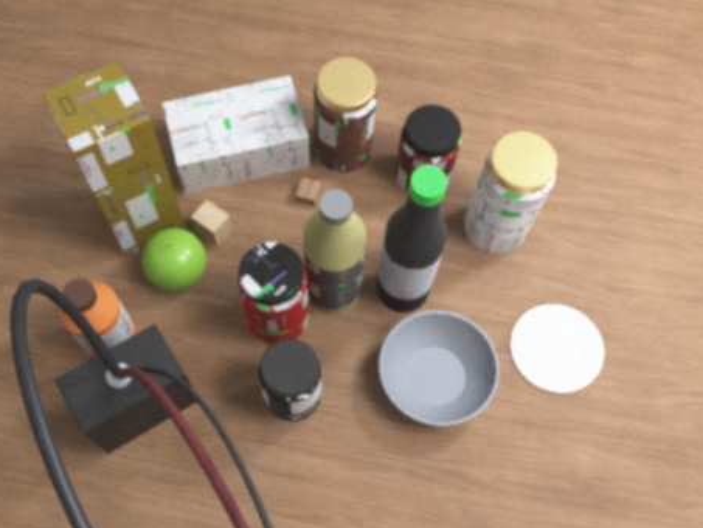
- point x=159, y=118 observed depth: 99 cm
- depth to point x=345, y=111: 85 cm
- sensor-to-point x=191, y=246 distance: 85 cm
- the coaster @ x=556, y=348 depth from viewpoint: 87 cm
